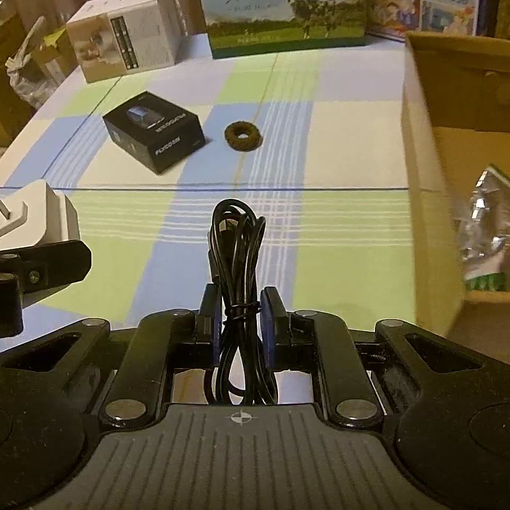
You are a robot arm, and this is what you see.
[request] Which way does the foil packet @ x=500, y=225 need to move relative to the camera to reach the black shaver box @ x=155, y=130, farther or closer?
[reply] Farther.
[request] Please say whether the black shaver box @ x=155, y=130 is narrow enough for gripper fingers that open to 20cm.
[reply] Yep.
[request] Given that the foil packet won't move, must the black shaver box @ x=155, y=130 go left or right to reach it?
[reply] Right.
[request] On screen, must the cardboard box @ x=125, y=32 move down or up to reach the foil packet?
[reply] Down.
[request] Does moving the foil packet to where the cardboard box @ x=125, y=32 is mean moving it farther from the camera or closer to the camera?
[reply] Farther.
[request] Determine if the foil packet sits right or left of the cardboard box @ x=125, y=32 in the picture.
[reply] Right.
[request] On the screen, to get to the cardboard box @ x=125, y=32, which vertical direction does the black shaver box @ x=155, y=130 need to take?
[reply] Up.
